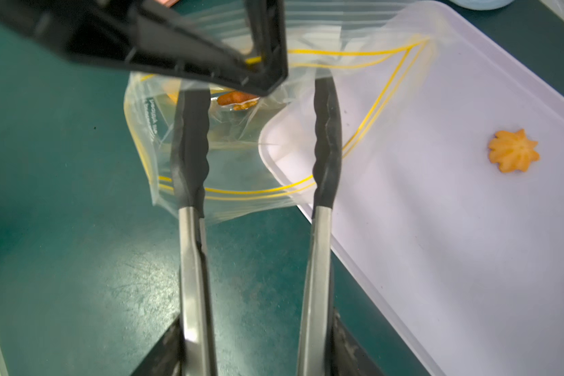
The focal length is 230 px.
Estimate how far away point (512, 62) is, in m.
0.255
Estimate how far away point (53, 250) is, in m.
0.271
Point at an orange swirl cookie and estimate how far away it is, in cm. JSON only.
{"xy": [513, 153], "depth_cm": 22.6}
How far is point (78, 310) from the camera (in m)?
0.254
